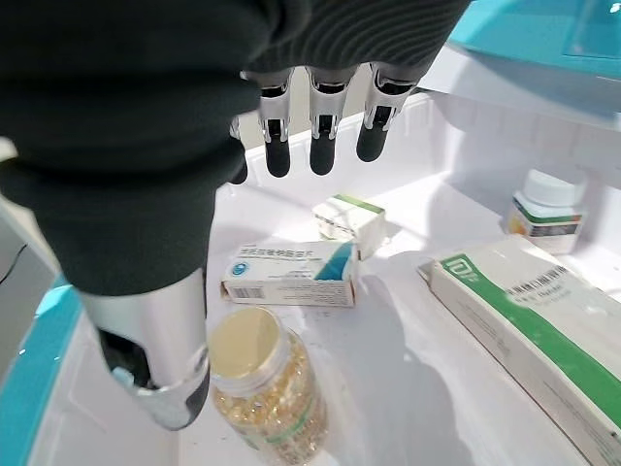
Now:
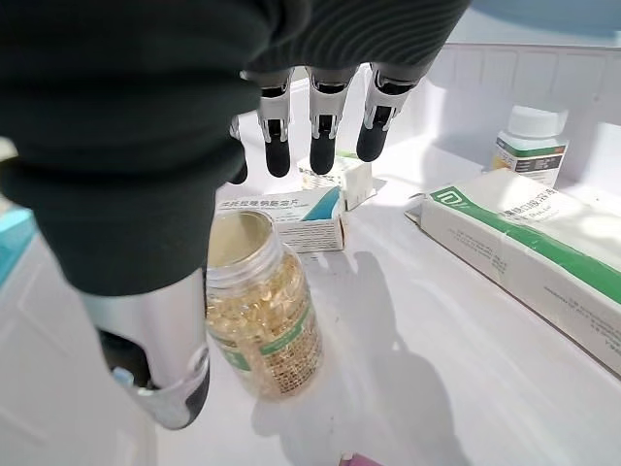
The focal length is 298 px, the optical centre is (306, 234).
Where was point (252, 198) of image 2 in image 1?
[269, 246]
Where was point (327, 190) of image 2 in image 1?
[340, 244]
